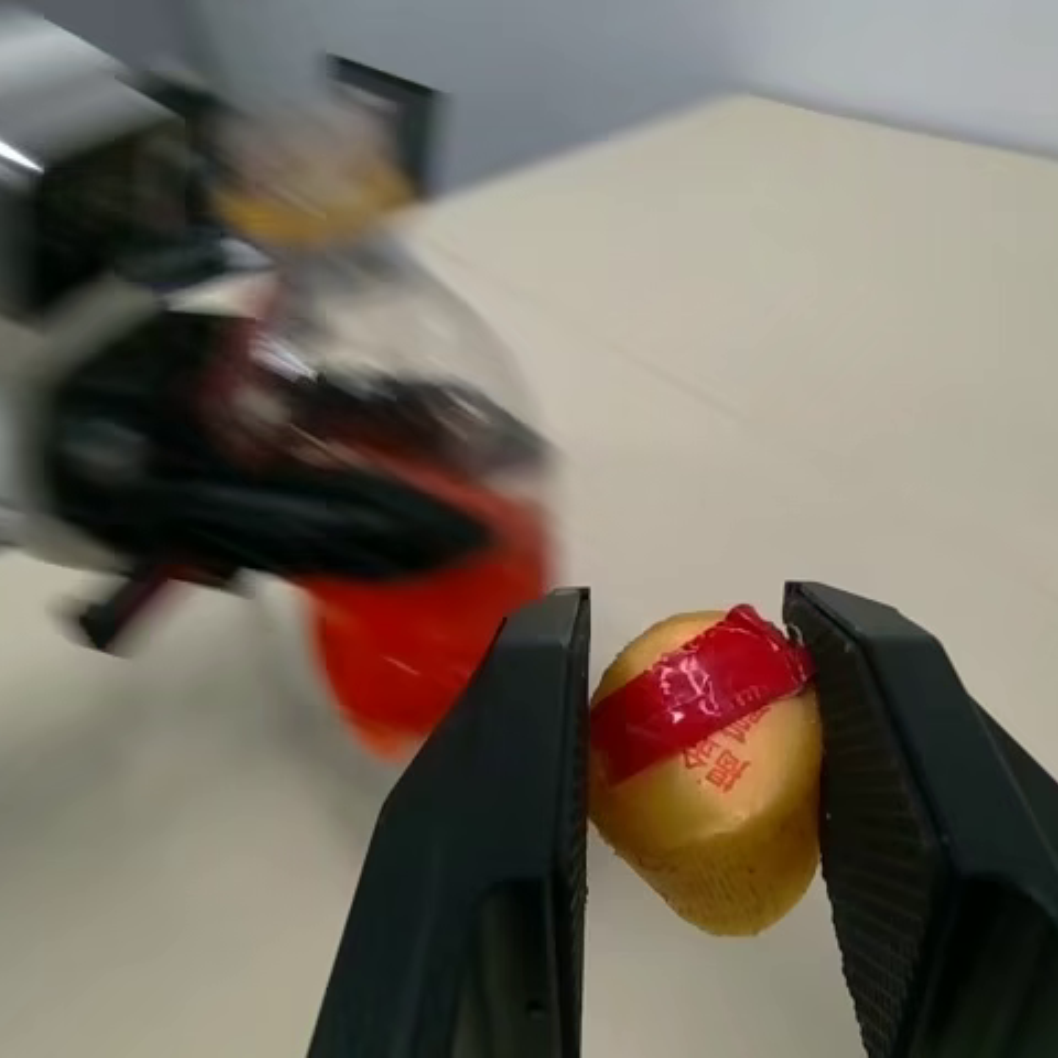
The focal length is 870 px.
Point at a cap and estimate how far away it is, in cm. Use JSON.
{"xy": [710, 763], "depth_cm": 8.1}
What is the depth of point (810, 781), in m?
0.08
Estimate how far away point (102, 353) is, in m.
0.17
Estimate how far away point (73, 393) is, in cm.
17.4
